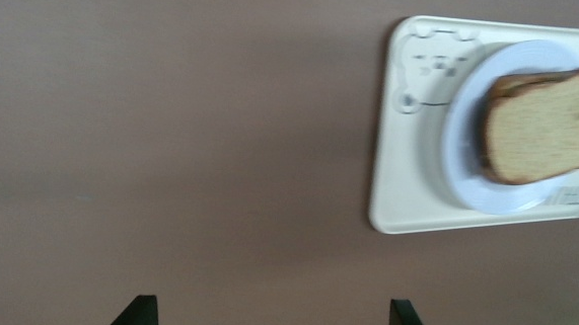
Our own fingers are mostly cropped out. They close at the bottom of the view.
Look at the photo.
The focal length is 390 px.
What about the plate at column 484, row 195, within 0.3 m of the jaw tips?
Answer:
no
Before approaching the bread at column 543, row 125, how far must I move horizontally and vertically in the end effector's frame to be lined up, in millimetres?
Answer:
right: 287 mm and up: 89 mm
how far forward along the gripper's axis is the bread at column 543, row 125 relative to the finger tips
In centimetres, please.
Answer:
28.9 cm
